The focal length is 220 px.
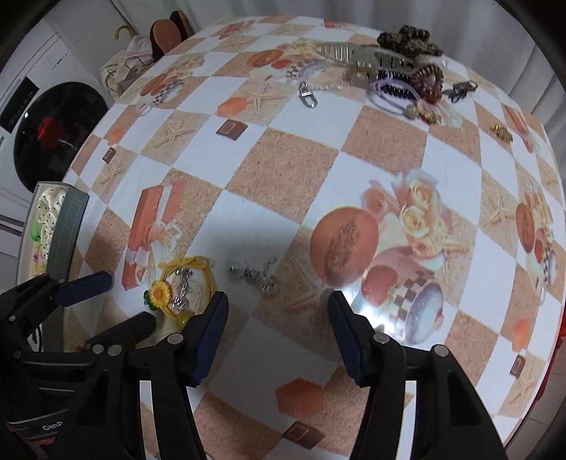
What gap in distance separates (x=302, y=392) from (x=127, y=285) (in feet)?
0.528

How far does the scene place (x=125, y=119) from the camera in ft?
0.706

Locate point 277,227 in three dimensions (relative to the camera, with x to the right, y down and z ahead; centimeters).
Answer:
(0.0, -0.9, 14.3)

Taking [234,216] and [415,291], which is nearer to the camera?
[415,291]

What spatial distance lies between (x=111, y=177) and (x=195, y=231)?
151 millimetres

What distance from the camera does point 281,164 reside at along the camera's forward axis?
15.4 centimetres

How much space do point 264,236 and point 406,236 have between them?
0.096m

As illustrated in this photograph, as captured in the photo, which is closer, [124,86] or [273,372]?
[273,372]

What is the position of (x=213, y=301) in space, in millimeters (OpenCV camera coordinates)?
(-33, 31, 106)

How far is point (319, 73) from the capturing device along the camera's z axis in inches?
7.00

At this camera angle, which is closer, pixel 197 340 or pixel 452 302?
pixel 197 340

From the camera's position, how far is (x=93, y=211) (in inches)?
7.20

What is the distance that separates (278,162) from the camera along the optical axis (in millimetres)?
155

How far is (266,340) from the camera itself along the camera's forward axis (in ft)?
0.412

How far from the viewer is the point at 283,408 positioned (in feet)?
0.367

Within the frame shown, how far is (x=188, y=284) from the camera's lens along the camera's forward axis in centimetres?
14.3

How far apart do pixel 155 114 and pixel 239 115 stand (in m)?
0.126

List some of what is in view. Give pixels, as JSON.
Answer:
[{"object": "washing machine", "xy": [53, 134]}]
